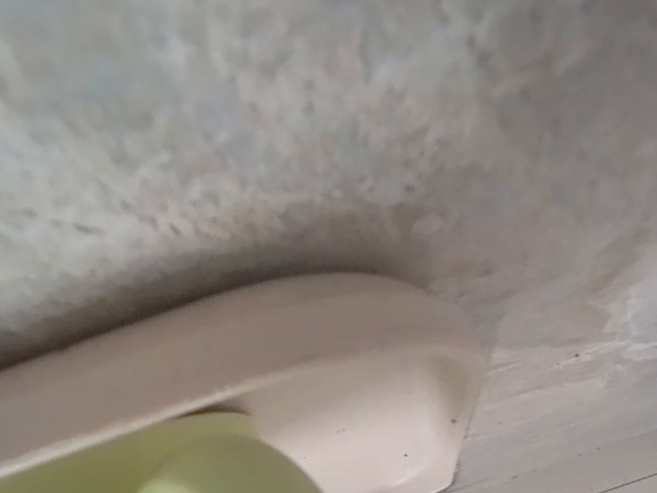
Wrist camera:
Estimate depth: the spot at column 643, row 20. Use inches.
2.6 inches.
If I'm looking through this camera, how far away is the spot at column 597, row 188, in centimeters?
9.7 centimeters.
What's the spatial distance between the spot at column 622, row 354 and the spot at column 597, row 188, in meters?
0.150 meters.
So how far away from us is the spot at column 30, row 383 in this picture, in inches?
3.1 inches.
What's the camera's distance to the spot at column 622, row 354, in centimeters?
22.5 centimeters.
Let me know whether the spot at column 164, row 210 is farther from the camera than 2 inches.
Yes.
